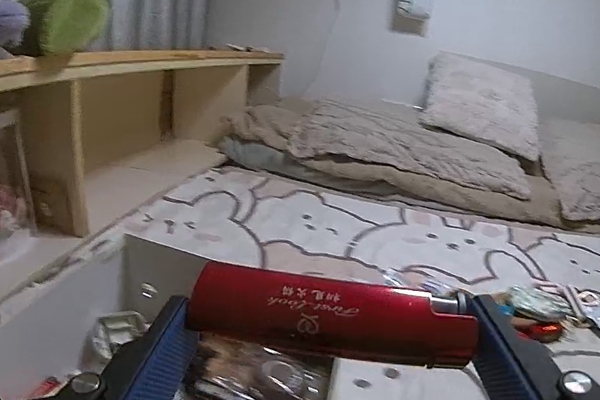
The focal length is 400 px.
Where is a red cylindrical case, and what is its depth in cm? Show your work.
Position in the image: (256, 305)
Edge pixels: (328, 354), (338, 280)
Apparent size = √((338 - 328)² + (354 - 280)²) = 75 px
True size ≈ 2.0 cm
Depth = focal length · true size / apparent size = 400 · 2.0 / 75 = 10.7 cm
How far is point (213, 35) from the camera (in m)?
1.450
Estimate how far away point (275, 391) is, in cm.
29.3
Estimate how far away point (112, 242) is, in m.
0.383
